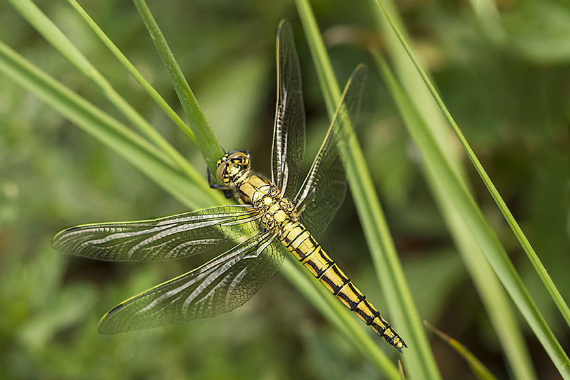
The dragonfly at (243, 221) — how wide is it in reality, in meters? Probably around 0.063 meters.
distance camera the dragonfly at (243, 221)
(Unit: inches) About 4.8 inches from the camera.
